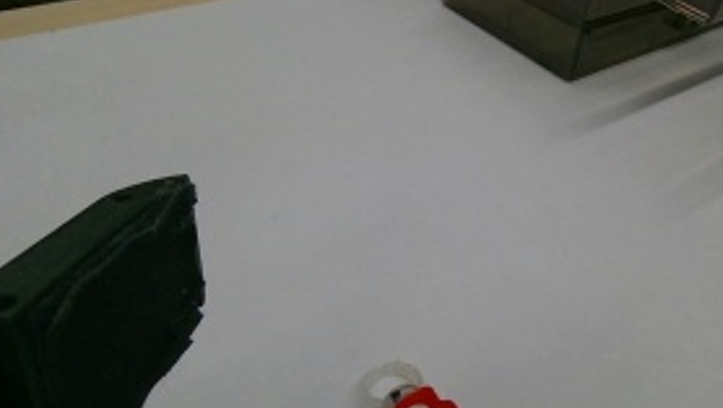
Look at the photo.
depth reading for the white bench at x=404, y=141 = 29 centimeters
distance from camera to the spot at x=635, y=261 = 22 centimeters
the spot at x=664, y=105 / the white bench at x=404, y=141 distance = 16 centimeters
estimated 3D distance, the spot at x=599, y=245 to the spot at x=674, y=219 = 4 centimeters
